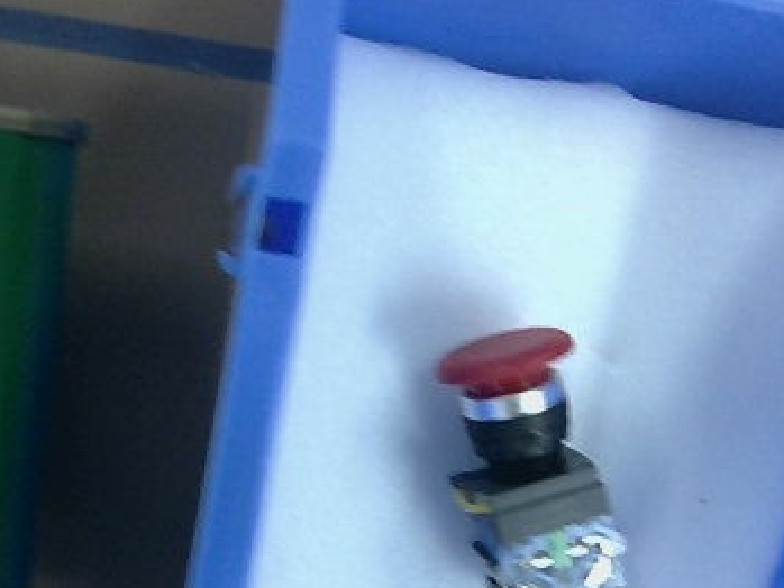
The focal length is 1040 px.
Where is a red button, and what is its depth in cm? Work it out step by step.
Location: (511, 362)
Edges: (437, 376), (571, 349)
Apparent span = sqrt((571 - 437)^2 + (376 - 349)^2) = 137 px
Physical span: about 3.7 cm
Distance from the camera = focal length * physical span / apparent span = 1040 * 3.7 / 137 = 28.1 cm
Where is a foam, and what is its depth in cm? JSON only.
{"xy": [486, 200], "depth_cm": 30.3}
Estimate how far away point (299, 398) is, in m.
0.305
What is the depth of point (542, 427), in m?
0.282
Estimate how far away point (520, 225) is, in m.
0.305
